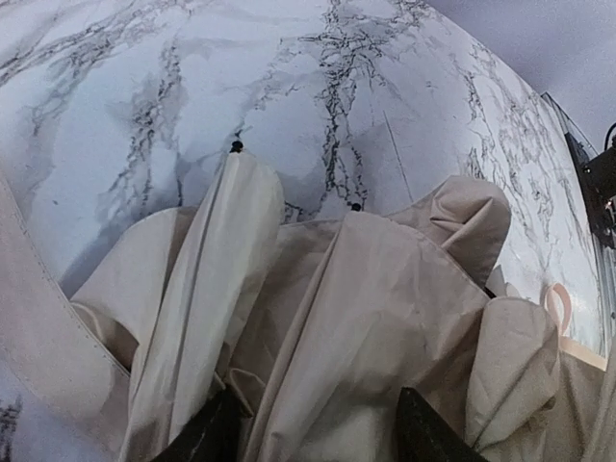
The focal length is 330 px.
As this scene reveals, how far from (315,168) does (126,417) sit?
5.33 inches

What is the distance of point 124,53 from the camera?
0.14 m

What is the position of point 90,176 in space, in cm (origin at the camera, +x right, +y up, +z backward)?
(-9.4, 2.6, -11.3)

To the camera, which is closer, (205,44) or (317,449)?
(317,449)

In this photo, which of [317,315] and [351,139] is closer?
[317,315]

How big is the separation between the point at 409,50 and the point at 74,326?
0.32 meters

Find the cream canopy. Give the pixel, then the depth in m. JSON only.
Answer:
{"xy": [366, 289], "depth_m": 0.099}

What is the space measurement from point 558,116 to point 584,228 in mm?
283

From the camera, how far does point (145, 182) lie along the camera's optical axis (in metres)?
0.12

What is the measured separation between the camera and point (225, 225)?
0.317ft

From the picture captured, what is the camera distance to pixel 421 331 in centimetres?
9.8

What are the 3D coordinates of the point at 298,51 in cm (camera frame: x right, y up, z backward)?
(-1.0, 12.6, -19.5)

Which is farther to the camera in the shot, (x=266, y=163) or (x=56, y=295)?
(x=266, y=163)

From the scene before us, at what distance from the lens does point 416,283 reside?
103mm

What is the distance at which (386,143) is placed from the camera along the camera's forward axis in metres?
0.19

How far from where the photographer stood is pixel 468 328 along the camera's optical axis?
0.336 ft

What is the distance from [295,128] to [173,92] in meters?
0.07

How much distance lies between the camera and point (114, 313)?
0.09m
